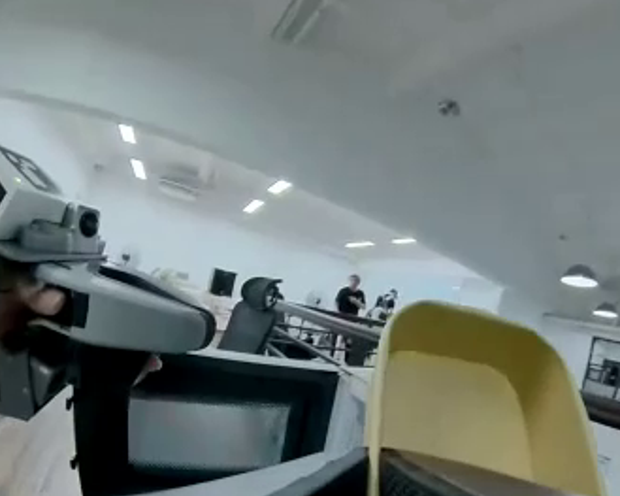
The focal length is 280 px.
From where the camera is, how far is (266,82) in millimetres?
2676

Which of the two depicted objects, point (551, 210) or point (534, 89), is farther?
point (551, 210)

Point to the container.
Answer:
(475,387)

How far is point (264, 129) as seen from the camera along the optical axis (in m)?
2.786

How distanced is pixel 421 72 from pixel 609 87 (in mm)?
1821

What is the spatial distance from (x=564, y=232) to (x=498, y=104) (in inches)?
106.30

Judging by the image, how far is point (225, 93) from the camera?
2597mm

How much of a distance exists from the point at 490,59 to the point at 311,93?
1715 mm

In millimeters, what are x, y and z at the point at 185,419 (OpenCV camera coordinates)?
(-169, 208, 322)

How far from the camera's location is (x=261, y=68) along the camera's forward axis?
8.633 ft

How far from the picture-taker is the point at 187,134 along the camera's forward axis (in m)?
2.556

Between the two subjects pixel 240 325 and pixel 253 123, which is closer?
pixel 240 325

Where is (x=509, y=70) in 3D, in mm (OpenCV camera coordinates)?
(1717, -1769, 2113)

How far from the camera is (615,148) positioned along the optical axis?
6.551 feet

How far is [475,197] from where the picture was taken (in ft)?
11.849

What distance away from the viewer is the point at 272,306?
1.322 m

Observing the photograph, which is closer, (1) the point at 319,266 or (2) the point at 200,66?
(2) the point at 200,66

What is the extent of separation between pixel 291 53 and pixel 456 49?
5.010 feet
